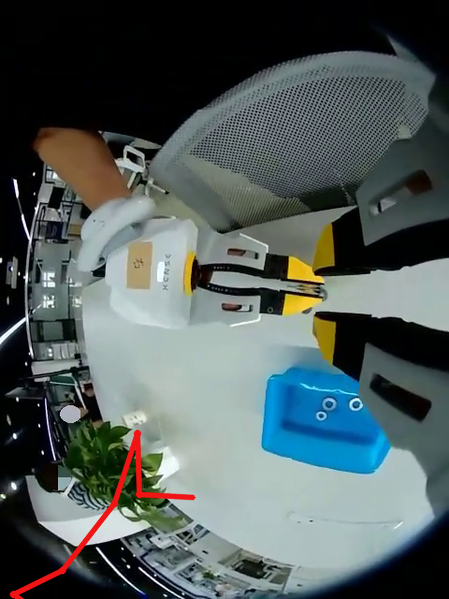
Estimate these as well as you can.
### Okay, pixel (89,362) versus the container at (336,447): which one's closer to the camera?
Pretty sure it's the container at (336,447).

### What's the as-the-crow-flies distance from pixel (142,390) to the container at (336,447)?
Roughly 56.0 cm.

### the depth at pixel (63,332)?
The camera is 442.9 cm from pixel (63,332).

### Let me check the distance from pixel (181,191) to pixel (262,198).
Best guess: 11.9 cm.

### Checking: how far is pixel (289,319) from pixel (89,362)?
approx 155.6 cm

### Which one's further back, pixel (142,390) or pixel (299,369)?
Pixel (142,390), it's more distant.

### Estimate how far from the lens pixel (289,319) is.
It's roughly 24.6 cm from the lens.

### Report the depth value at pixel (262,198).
Roughly 26.0 cm from the viewpoint.

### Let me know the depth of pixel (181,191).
The depth is 25.2 cm.

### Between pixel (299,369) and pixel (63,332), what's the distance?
Approximately 661.1 cm.

